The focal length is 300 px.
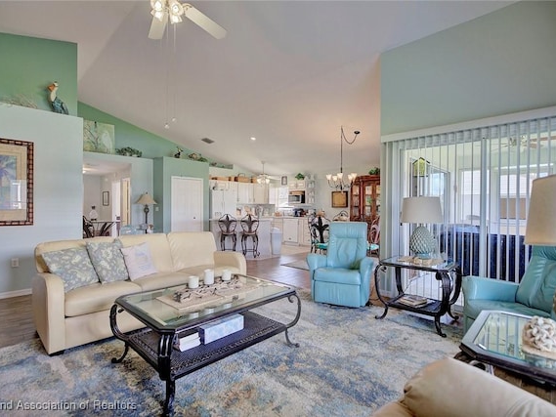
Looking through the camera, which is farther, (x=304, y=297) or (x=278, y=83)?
(x=278, y=83)

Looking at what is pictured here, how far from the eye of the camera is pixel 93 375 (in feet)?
6.80

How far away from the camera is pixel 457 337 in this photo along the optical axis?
2802 mm

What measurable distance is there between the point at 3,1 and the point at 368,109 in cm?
526

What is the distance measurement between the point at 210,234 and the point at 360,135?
4057 mm

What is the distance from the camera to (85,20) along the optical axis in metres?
4.08

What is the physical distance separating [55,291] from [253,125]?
533cm

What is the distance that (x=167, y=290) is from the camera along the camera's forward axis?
8.34ft

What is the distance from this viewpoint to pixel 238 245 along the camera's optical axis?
749 centimetres

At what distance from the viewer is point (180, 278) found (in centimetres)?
308

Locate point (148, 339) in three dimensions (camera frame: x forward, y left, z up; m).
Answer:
(2.20, 0.98, -0.98)

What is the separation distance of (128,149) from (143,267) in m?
5.69

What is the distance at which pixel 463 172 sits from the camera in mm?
3982

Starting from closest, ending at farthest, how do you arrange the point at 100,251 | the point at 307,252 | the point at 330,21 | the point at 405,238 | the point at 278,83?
the point at 100,251 < the point at 330,21 < the point at 405,238 < the point at 278,83 < the point at 307,252

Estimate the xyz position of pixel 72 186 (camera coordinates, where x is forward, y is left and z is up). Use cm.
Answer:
(446, 315, 35)

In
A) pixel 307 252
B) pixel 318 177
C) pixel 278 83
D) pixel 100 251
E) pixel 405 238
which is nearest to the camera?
pixel 100 251

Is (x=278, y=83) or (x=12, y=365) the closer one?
(x=12, y=365)

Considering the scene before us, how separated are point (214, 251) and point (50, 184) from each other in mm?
2652

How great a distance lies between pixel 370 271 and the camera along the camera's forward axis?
358 cm

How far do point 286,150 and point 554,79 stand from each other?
227 inches

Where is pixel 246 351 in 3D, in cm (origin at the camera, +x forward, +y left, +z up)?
(245, 26, -118)

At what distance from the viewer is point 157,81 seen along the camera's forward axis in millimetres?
5687

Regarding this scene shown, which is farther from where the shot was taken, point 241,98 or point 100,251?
point 241,98
